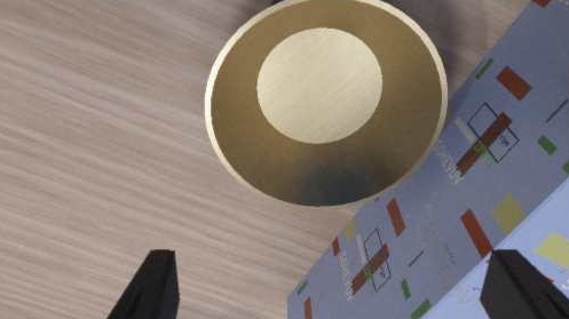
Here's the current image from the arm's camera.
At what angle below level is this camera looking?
59°.
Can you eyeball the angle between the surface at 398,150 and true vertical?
35°.
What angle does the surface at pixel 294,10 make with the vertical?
35°.
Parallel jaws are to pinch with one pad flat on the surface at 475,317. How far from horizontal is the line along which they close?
90°.
